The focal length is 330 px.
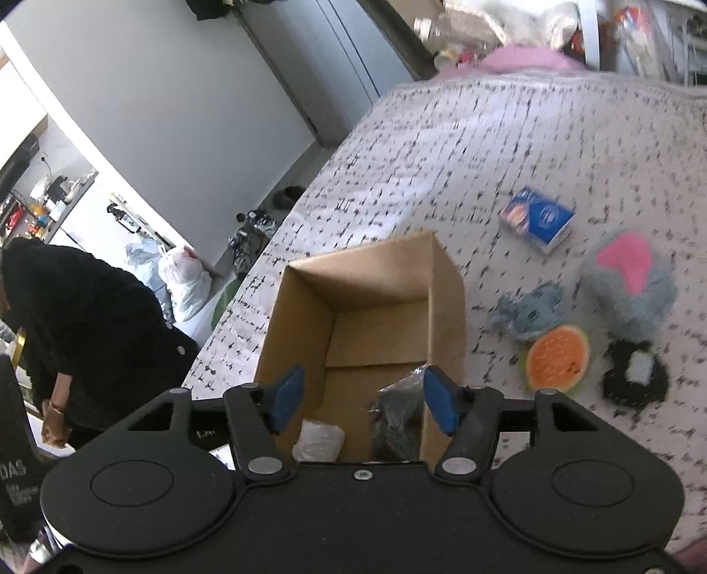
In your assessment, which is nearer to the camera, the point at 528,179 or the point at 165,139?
the point at 528,179

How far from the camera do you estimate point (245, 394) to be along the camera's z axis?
3.46 inches

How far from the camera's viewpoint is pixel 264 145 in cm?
147.4

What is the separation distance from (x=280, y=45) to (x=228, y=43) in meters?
0.25

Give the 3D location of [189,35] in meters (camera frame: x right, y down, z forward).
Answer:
(-0.758, -1.115, 0.957)

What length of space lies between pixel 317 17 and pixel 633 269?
1470mm

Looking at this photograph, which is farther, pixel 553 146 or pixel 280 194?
pixel 280 194

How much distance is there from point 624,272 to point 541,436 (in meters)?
0.20

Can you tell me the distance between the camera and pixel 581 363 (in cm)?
20.0

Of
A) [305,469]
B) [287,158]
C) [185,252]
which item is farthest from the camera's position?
[287,158]

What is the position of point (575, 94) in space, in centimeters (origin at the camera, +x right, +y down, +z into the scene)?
(36.9, -34.1, 40.8)

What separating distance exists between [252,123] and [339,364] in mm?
1462

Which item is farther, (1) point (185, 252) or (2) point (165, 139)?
(1) point (185, 252)

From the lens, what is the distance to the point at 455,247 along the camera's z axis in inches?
14.15

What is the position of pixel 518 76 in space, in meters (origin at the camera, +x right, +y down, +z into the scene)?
(0.311, -0.429, 0.503)

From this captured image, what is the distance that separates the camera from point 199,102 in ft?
3.72

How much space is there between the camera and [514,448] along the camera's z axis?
0.700ft

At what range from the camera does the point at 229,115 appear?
4.175ft

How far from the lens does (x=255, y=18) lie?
3.613 feet

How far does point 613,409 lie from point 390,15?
0.94m

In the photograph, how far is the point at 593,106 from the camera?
374 mm

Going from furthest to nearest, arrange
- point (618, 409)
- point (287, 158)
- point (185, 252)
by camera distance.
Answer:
point (287, 158) > point (185, 252) > point (618, 409)

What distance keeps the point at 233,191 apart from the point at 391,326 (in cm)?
133.1
